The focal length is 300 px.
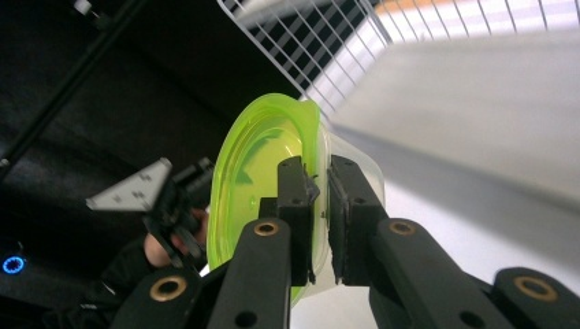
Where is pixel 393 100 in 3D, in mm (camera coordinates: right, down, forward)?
(127, -77, 363)

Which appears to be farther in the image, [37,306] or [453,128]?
[37,306]

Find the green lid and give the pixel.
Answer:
(249, 170)

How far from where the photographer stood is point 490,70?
0.941 feet

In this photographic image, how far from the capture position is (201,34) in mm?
1148

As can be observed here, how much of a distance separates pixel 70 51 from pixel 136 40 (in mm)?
204

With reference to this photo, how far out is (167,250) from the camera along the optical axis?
34.4 cm

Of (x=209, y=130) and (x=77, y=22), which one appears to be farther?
(x=209, y=130)

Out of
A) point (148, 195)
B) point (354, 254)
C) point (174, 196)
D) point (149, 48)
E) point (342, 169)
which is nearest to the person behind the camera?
point (354, 254)

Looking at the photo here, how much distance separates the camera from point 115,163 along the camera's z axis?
3.630ft

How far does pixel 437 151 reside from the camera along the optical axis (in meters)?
0.278

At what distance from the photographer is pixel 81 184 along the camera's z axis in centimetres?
106.3

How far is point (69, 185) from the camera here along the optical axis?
1.046 meters

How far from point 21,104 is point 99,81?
0.231 m

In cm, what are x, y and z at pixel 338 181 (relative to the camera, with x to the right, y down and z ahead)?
(1.5, 0.5, 9.1)

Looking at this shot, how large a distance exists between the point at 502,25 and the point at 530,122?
0.143 meters

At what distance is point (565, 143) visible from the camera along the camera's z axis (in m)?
0.207

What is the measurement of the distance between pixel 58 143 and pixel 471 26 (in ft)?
3.922
